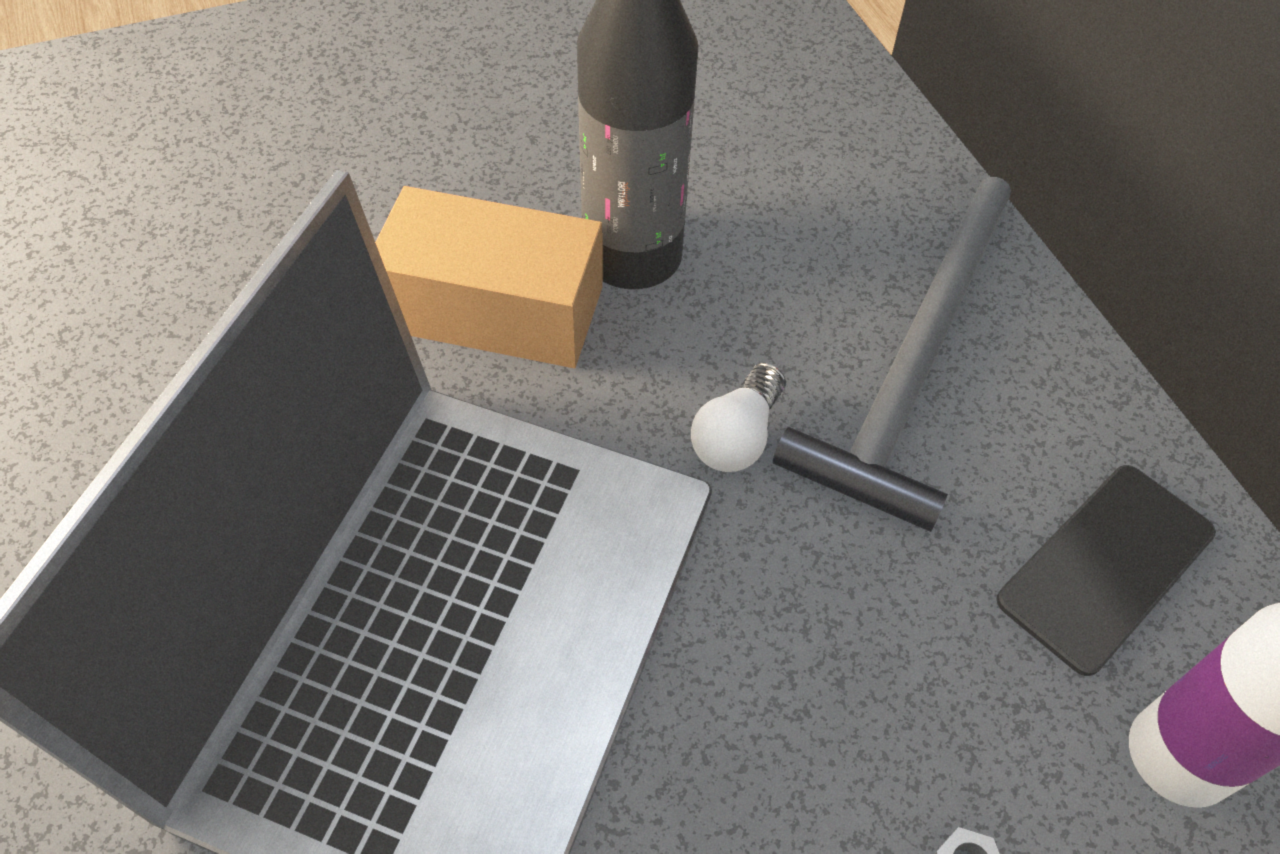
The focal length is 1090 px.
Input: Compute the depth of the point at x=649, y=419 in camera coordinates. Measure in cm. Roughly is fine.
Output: 75 centimeters.
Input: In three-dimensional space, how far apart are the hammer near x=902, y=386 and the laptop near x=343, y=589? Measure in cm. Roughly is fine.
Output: 39 centimeters.
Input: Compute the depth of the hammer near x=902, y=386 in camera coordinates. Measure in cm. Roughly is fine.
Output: 74 centimeters.
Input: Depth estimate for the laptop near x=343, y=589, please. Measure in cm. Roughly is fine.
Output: 66 centimeters.
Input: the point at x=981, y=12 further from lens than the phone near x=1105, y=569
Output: Yep.
